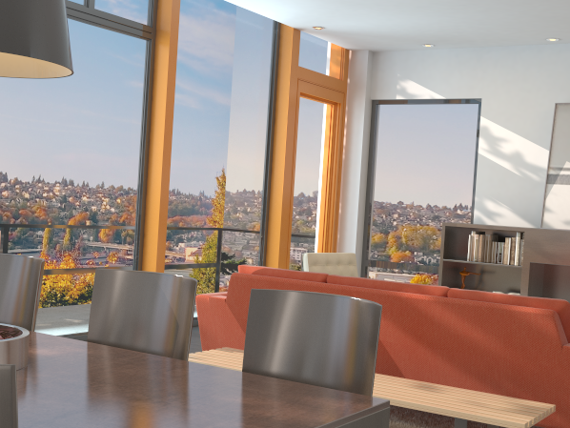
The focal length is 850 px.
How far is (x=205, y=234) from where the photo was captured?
8.38 metres

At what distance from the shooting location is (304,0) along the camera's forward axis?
25.8ft

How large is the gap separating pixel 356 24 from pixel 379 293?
4.71 metres

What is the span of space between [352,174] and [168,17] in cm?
347

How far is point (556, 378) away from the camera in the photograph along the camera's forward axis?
4198mm

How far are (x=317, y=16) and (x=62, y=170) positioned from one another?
10.4 ft

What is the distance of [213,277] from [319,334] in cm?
589

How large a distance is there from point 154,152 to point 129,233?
753 mm

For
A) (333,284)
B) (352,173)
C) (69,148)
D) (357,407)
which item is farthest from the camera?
(352,173)

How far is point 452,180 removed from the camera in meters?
9.69

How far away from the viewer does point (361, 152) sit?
33.2 ft

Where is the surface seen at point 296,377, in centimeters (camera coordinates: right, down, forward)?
(4, 52, 272)

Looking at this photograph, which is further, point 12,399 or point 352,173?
point 352,173

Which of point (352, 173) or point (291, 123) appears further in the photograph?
point (352, 173)

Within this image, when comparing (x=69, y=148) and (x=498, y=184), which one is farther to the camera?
(x=498, y=184)

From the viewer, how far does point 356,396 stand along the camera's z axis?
2.41 meters

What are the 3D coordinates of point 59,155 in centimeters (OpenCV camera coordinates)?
(-179, -46, 678)

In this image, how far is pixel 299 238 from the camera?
31.8 ft

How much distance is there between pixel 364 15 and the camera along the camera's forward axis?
327 inches

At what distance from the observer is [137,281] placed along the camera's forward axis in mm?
3132

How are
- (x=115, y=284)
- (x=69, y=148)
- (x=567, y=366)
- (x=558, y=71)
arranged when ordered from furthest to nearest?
(x=558, y=71)
(x=69, y=148)
(x=567, y=366)
(x=115, y=284)

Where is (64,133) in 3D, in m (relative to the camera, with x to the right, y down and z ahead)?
(-1.76, -0.64, 6.81)

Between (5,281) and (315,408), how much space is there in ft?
5.94
